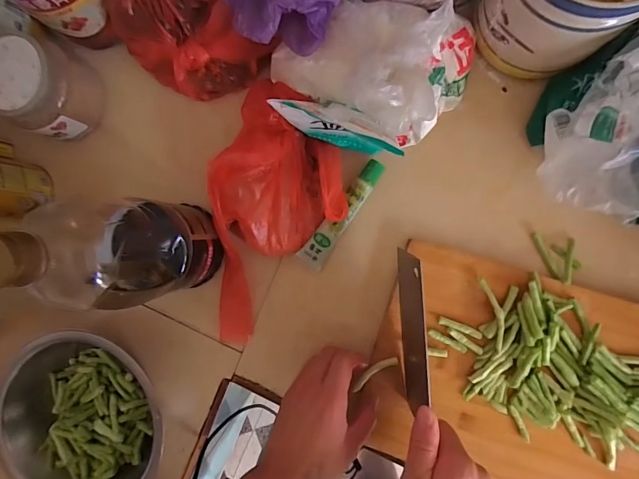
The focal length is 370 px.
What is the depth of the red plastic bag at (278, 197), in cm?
41.1
